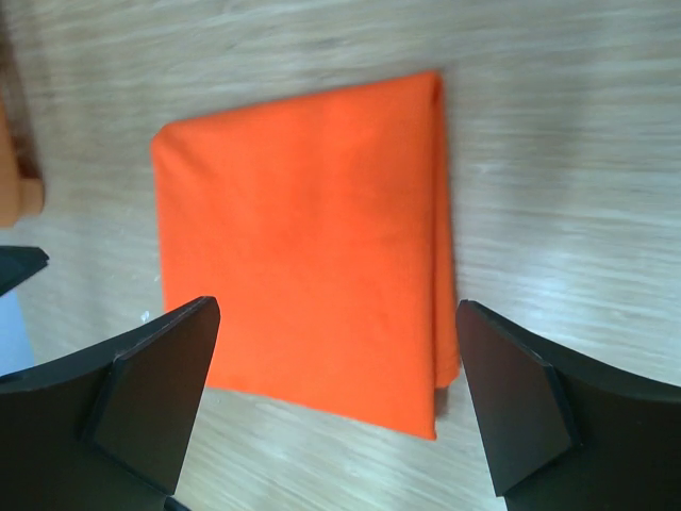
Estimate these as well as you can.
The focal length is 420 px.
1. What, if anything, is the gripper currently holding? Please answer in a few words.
Nothing
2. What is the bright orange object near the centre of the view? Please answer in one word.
Cloth
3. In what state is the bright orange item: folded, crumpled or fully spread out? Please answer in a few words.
Neatly folded
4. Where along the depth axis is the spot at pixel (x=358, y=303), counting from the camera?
Roughly 10.1 in
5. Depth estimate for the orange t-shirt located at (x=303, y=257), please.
Roughly 10.5 in
